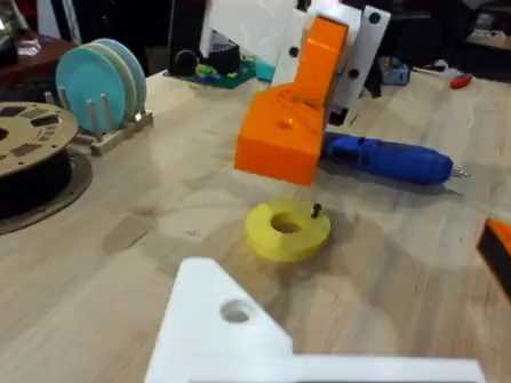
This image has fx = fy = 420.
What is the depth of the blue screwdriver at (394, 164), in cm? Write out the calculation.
Actual span ≈ 4.3 cm
Endpoints: (392, 177), (399, 143)
Span in the image = √((399 − 392)² + (177 − 143)²) = 35 px
Depth = focal length × actual span / span in the image = 420 × 4.3 / 35 = 51.6 cm
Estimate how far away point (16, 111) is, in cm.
51.5
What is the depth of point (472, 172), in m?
0.56
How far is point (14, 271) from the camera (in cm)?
38.8
